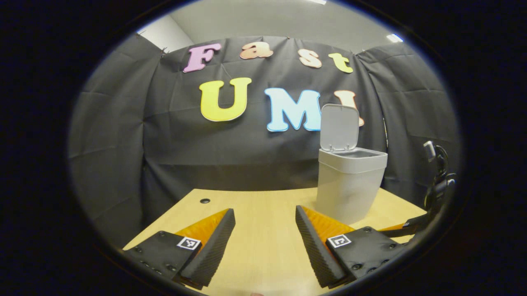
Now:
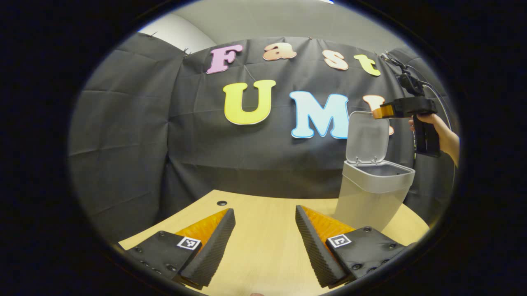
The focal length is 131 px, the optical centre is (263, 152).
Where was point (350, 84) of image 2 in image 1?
[322, 81]
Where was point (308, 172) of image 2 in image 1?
[285, 164]
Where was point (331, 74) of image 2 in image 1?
[304, 71]
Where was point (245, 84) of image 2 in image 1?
[222, 82]
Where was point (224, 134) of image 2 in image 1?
[200, 131]
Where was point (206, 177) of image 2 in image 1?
[185, 177]
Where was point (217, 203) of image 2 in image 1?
[200, 201]
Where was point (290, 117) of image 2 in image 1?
[265, 113]
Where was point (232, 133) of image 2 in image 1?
[209, 130]
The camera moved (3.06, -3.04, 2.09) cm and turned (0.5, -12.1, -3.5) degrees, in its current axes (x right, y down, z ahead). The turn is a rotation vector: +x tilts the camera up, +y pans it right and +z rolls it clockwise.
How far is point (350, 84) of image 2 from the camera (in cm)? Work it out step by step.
Same point in image 1: (322, 81)
Lens distortion: too large to triangulate
Depth ~ 62.1 cm
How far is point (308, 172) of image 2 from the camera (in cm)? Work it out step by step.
Same point in image 1: (285, 164)
Lens distortion: small
Corrected for the turn = (285, 164) rotated by (-0.5, 12.1, 3.5) degrees = (314, 168)
Disparity in x = 314 - 308 = 6 px, too small to triangulate
Depth ~ 71.6 cm
